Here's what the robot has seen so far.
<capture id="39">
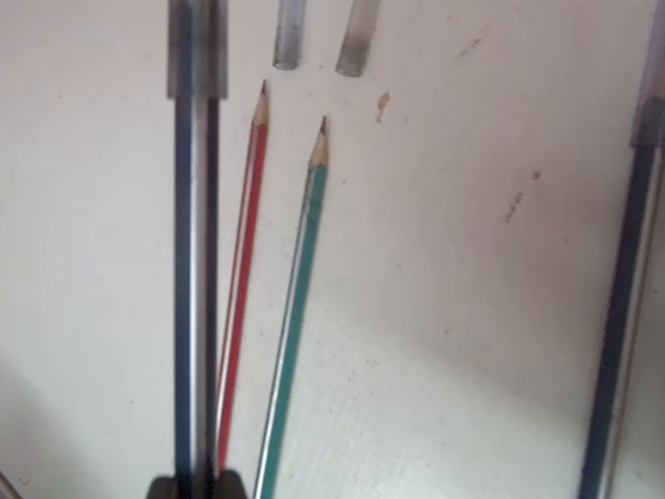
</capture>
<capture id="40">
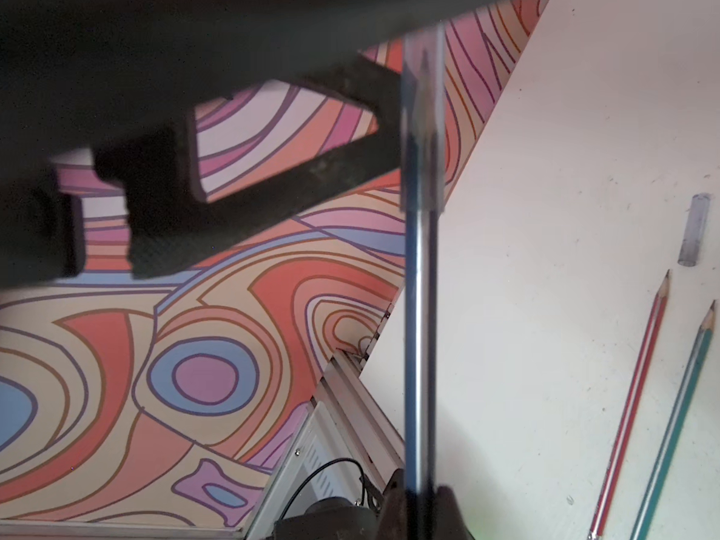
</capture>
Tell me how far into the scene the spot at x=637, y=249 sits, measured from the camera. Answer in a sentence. The depth is 0.276 meters.
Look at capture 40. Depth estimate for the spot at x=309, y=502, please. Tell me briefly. Depth: 0.497 meters.
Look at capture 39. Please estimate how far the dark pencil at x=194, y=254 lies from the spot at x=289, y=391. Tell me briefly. Roughly 0.143 meters.
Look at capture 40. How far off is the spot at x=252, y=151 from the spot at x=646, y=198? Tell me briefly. Best guess: 0.395 meters.
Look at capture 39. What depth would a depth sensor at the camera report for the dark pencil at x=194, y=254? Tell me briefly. Close to 0.089 meters.
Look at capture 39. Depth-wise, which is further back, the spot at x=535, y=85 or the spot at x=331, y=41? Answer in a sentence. That would be the spot at x=331, y=41.
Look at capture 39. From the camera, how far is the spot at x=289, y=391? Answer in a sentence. The spot at x=289, y=391 sits about 0.223 meters away.
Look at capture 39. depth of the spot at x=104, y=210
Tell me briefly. Looks like 0.276 meters.
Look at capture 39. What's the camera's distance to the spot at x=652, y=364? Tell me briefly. Roughly 0.181 meters from the viewpoint.
